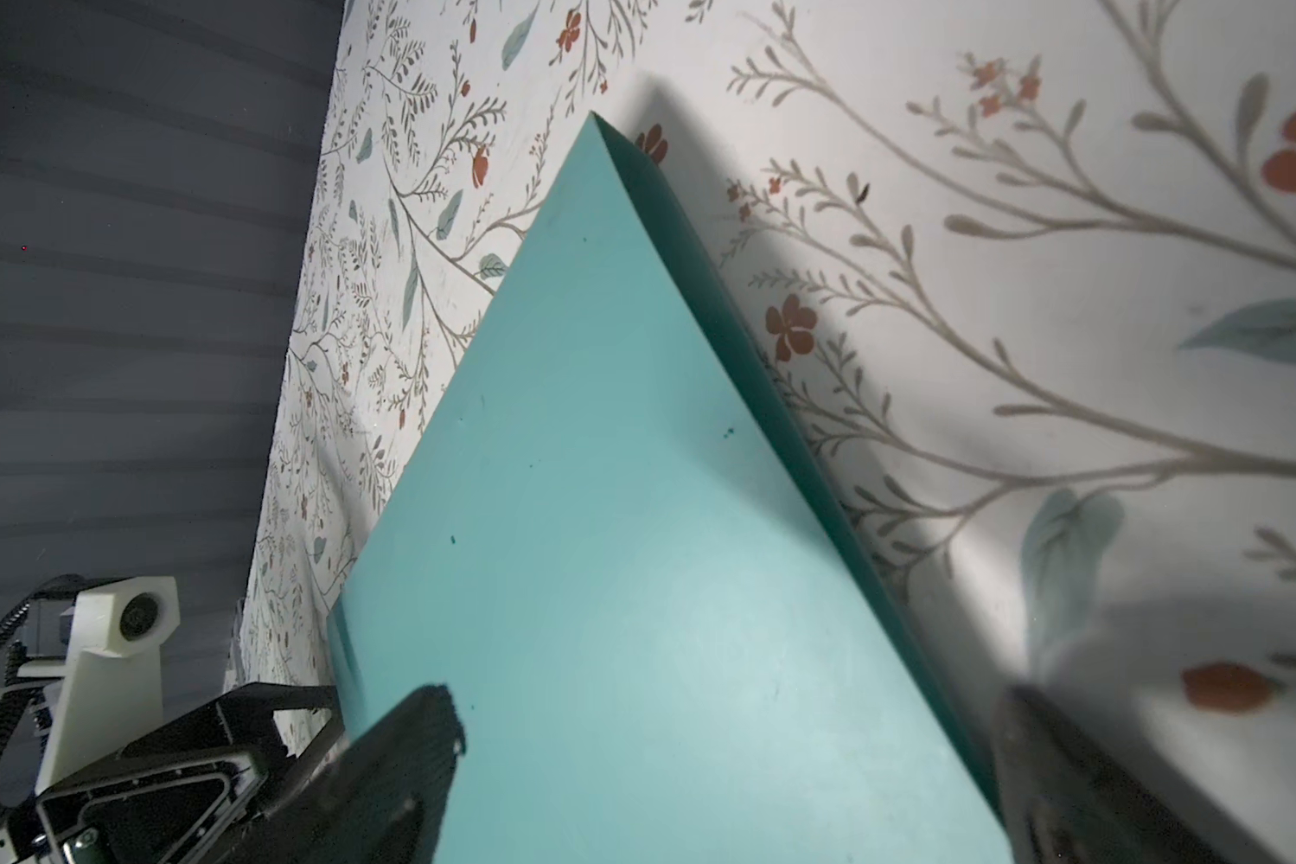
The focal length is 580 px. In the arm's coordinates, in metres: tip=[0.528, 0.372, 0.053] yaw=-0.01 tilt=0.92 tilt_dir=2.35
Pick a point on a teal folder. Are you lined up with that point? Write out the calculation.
Teal folder: pixel (711, 761)
Where the gripper would land, going straight down: (807, 678)
Gap right in the image ≈ -0.027 m
Gap up in the image ≈ -0.022 m
Image right, in the arm's axes = (cos(yaw), sin(yaw)) = (cos(-0.01), sin(-0.01)) = (1.000, -0.010)
Image up, in the arm's axes = (-sin(yaw), cos(yaw)) = (0.010, 1.000)
Move = gap right * image right + gap up * image up = -0.027 * (1.000, -0.010) + (-0.022) * (0.010, 1.000) = (-0.027, -0.022) m
Goal = tip + move = (0.528, 0.372) + (-0.027, -0.022) = (0.501, 0.350) m
Length of the move = sqrt((-0.027)^2 + (-0.022)^2) = 0.035 m
Lined up (within 0.02 m)? 0.035 >= 0.02, so no
